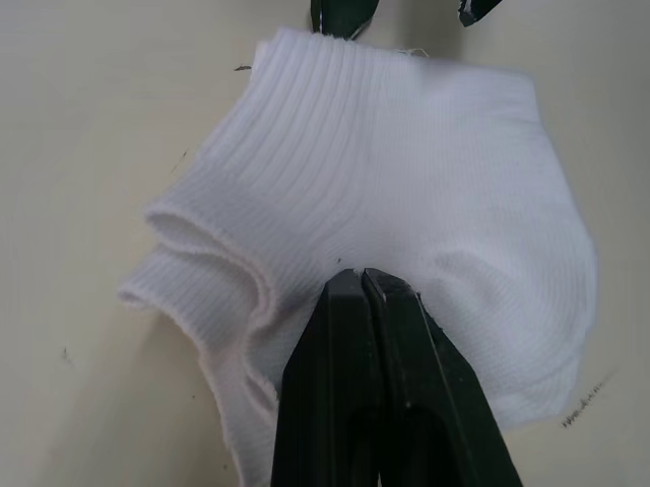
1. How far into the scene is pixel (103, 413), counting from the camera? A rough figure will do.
9 cm
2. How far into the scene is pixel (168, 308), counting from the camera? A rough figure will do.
8 cm
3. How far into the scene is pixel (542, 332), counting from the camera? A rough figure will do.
9 cm
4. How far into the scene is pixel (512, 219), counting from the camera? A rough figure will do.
10 cm
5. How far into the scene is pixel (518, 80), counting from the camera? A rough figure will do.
13 cm
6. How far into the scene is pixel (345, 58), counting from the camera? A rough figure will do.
11 cm
